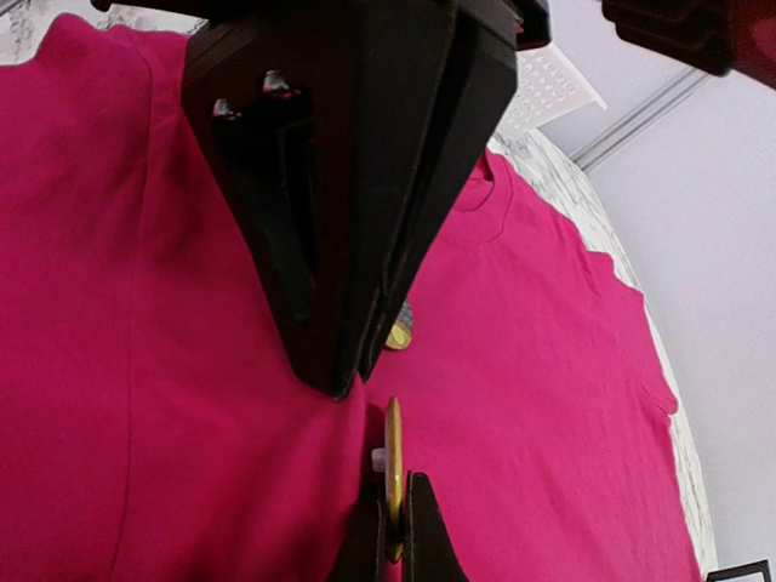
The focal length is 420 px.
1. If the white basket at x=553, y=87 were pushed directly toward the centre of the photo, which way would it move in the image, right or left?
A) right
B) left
B) left
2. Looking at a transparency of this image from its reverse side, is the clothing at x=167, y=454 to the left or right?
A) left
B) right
B) right
